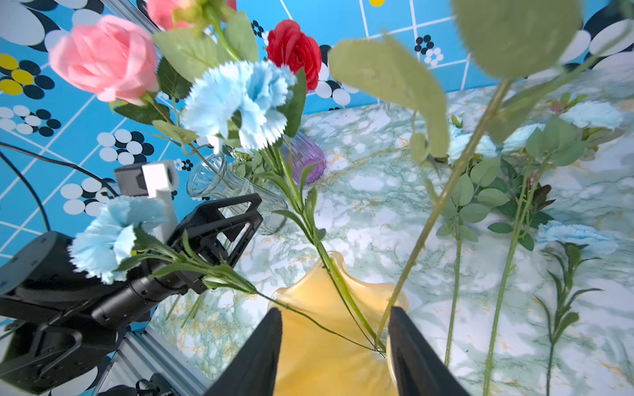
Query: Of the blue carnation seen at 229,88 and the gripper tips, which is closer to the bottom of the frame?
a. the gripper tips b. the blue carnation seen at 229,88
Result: a
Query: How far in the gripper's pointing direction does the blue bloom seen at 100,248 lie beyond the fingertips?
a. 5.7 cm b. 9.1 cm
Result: a
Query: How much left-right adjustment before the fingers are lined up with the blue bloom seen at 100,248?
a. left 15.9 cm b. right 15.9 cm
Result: a
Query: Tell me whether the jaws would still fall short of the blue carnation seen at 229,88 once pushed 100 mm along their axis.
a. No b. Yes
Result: a
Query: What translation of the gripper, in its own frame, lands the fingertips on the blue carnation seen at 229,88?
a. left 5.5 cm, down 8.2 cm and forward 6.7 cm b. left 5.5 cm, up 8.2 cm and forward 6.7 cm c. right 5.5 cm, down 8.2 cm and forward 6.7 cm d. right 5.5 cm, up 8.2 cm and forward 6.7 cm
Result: b
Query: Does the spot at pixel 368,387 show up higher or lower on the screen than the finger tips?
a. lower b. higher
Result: a
